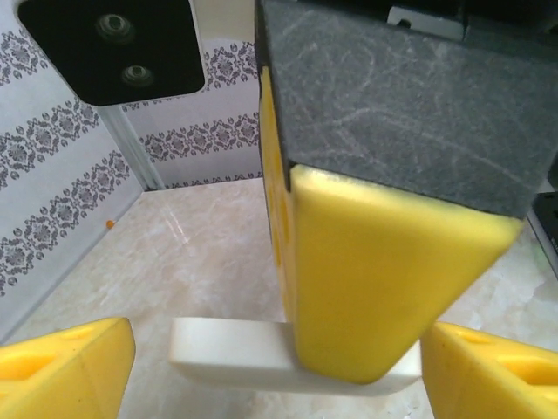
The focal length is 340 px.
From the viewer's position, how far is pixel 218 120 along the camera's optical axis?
0.723 m

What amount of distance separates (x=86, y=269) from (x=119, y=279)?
99mm

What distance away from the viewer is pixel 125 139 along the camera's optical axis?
0.791 meters

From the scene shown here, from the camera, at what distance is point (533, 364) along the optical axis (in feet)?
0.232

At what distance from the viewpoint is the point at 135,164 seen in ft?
2.705

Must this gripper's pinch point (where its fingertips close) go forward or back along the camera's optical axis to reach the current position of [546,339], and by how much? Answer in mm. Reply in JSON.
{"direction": "forward", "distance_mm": 199}

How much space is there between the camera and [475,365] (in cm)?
6.9

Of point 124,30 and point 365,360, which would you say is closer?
point 365,360

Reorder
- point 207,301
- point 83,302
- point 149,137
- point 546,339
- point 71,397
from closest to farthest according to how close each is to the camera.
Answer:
point 71,397
point 546,339
point 207,301
point 83,302
point 149,137

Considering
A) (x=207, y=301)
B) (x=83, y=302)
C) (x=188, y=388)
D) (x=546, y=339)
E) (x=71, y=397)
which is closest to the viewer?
(x=71, y=397)

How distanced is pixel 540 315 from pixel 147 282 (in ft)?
1.591

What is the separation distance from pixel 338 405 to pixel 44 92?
0.717 metres

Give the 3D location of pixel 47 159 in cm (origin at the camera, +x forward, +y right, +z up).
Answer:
(63.8, -42.4, 10.0)

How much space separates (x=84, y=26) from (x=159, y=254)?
0.521 m

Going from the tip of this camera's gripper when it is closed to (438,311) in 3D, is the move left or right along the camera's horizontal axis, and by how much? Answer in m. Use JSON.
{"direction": "right", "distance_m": 0.026}

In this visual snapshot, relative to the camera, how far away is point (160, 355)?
40.2 centimetres

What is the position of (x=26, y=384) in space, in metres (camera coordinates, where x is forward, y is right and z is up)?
(0.059, -0.043, -0.030)

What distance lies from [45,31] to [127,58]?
0.020m

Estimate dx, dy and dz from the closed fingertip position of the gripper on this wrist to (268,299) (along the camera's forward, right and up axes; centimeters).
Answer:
(33.0, -0.6, -7.3)

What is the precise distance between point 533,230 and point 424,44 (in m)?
0.435

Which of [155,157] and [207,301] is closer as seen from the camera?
[207,301]

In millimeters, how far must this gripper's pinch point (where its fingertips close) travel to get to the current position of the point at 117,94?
91

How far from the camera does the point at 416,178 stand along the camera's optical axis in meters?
0.047

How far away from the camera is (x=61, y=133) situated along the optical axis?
66.6cm

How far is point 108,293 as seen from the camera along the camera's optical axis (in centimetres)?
52.8

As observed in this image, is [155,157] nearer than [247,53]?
No

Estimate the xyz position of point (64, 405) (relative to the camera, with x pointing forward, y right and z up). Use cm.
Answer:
(6.5, -4.0, -3.7)
